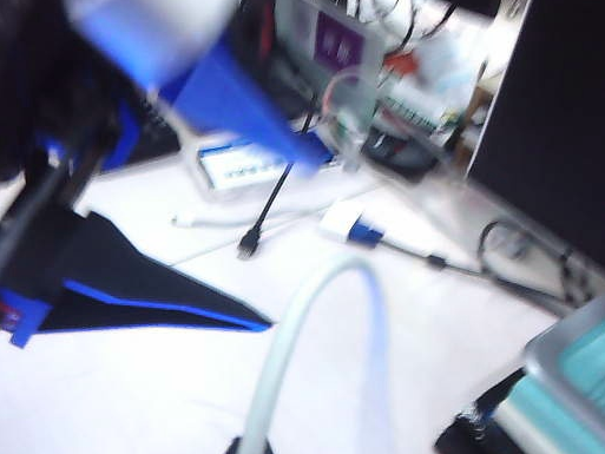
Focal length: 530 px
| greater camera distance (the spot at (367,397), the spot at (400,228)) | The spot at (400,228) |
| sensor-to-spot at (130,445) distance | 45.5cm |
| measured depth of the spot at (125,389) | 49.5cm |
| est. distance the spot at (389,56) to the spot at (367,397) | 56.6cm |
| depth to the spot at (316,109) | 89.7cm |
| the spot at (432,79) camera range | 84.0cm |
